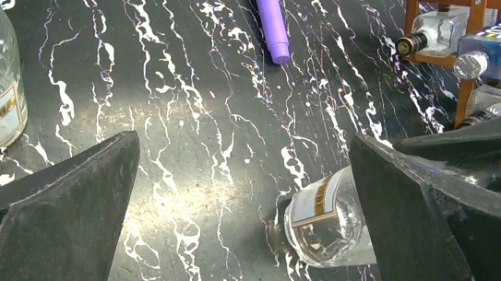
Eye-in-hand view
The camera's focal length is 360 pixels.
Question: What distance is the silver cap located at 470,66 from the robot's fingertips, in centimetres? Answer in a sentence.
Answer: The silver cap located at 470,66 is located 42.8 centimetres from the end effector's fingertips.

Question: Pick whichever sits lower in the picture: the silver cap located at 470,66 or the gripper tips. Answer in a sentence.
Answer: The gripper tips are lower in the picture.

